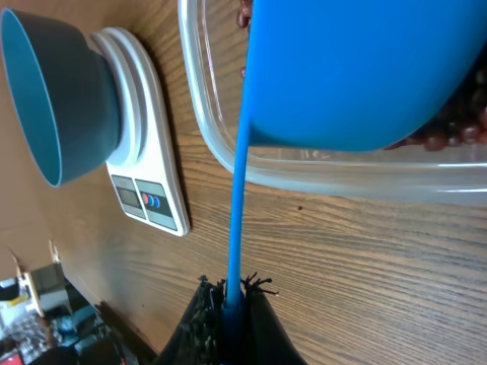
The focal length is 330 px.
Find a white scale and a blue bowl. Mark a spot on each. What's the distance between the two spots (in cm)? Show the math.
White scale: at (142, 168), depth ≈ 35.6 cm
Blue bowl: at (58, 75), depth ≈ 25.9 cm
Difference across the image ≈ 8.1 cm
Depth difference = 35.6 − 25.9 = 9.7 cm
Total distance = √(difference across the image² + depth difference²) = √(8.1² + 9.7²) = 12.6 cm
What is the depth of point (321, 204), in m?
0.218
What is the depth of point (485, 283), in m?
0.156
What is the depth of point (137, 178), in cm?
37.5
